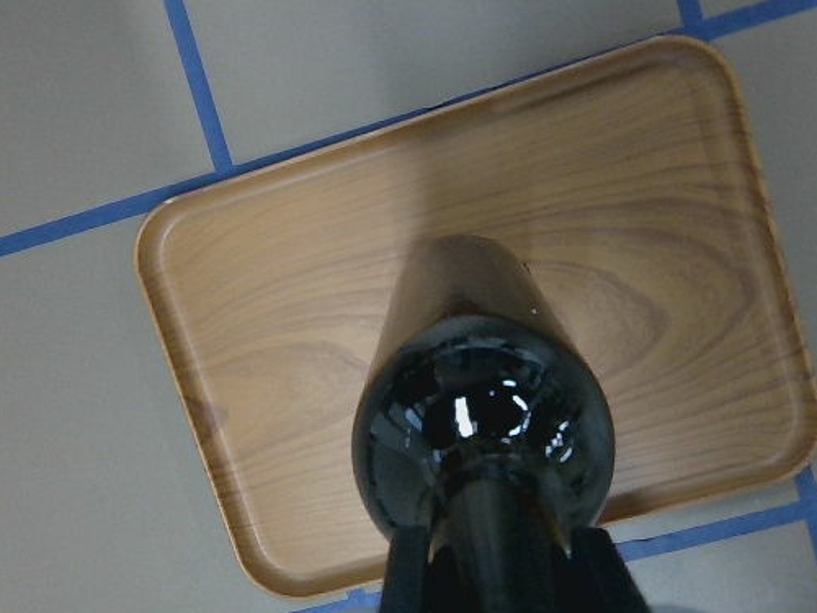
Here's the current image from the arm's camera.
Compared with the fingertips, the tray at (631, 236) sits off to the side by 0.08 metres right.
In the pointing direction, the distance still to close between the jaws and the bottle at (486, 425) is 0.03 metres.
